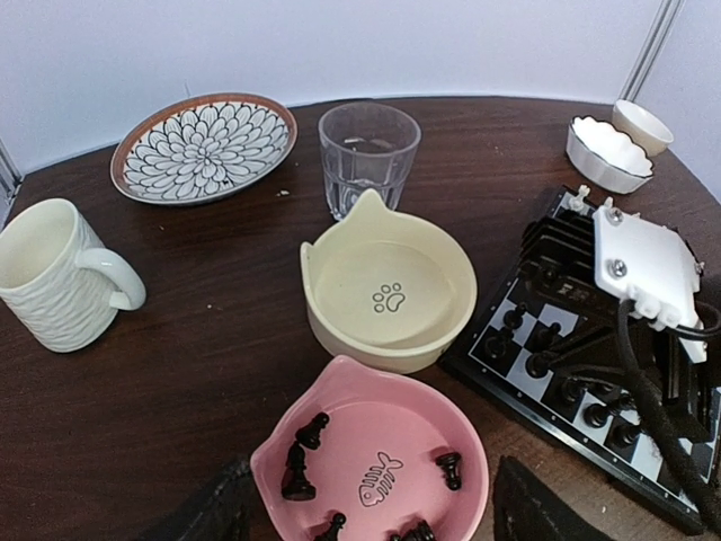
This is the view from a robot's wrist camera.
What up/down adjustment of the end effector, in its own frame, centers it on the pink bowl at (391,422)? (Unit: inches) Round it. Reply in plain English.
The up/down move of the end effector in its own frame that lines it up with the pink bowl at (391,422) is 4 in down.
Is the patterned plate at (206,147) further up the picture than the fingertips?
Yes.
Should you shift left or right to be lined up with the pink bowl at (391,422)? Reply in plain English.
The lateral correction needed for the pink bowl at (391,422) is to the right.
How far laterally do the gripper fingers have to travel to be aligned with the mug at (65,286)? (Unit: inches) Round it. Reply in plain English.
The side offset from the fingertips to the mug at (65,286) works out to 9 in to the left.
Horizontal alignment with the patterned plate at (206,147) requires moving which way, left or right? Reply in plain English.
In this image, the patterned plate at (206,147) sits on the gripper's left.
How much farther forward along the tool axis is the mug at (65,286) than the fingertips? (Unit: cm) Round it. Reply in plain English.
The forward offset of the mug at (65,286) from the gripper's fingertips along the approach axis is 12 cm.
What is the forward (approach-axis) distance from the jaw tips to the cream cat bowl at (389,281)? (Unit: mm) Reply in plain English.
The forward offset of the cream cat bowl at (389,281) from the gripper's fingertips along the approach axis is 214 mm.
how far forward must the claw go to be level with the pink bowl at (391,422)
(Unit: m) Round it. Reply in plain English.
The gripper's remaining advance to be level with the pink bowl at (391,422) is 0.12 m.
